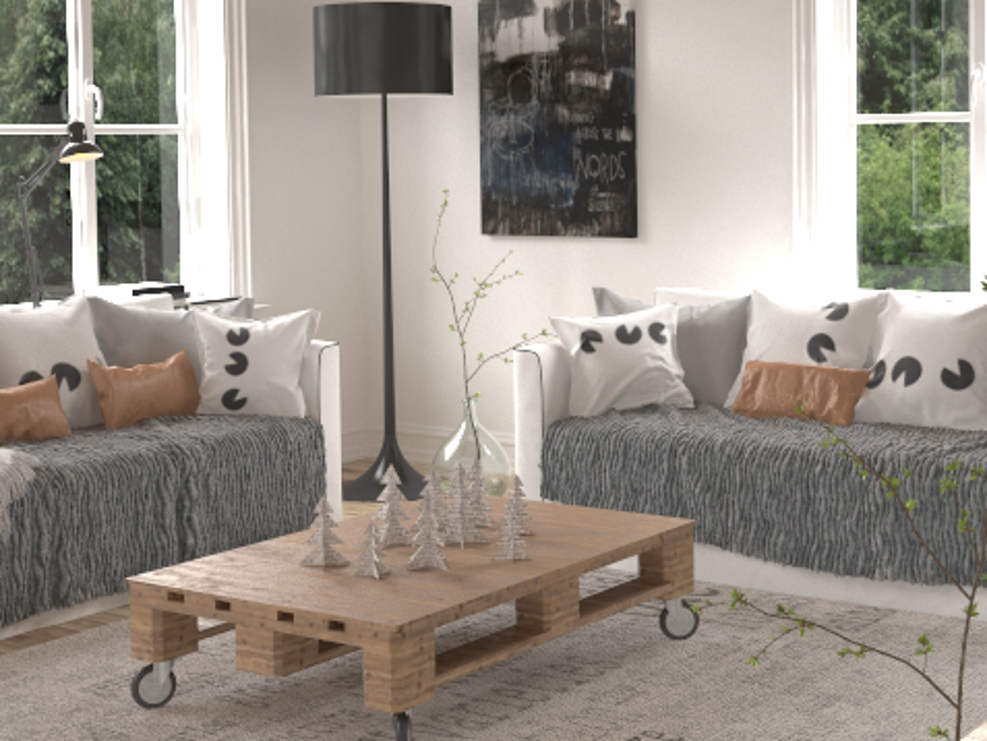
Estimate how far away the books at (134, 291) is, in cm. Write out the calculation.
Edges: (92, 292), (185, 290)
Real size: about 32.7 cm
Size in pixels = sqrt((185 - 92)^2 + (292 - 290)^2) = 93 px
Focal length: about 1830 px
Distance from the camera = focal length * real size / size in pixels = 1830 * 32.7 / 93 = 643.5 cm
